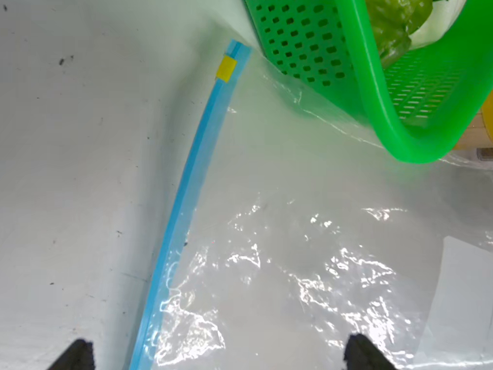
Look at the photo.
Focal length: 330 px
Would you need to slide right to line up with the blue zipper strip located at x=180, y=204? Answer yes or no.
No

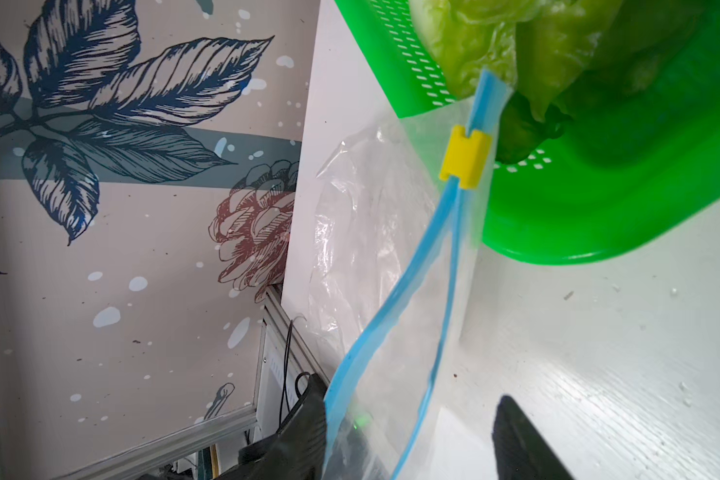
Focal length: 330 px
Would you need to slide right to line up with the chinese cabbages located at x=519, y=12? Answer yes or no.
Yes

